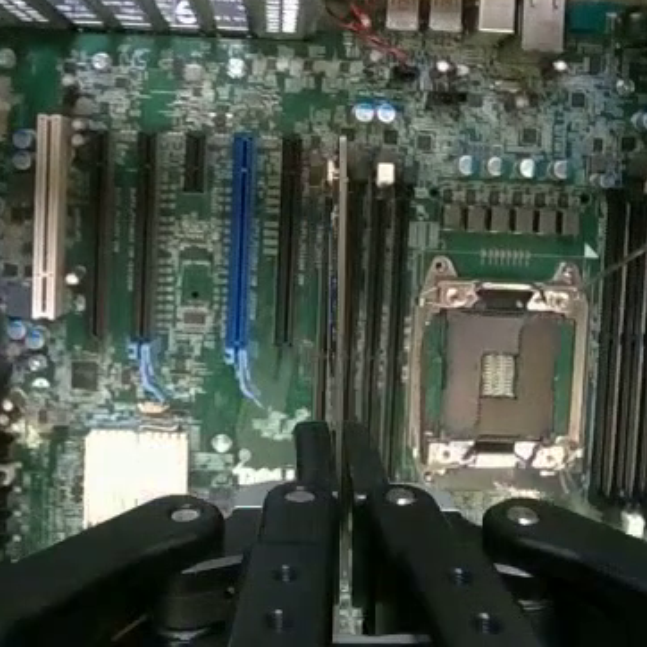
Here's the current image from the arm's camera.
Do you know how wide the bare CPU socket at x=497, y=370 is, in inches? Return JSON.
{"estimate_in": 3.1}
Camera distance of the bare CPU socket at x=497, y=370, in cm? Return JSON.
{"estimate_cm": 31.0}
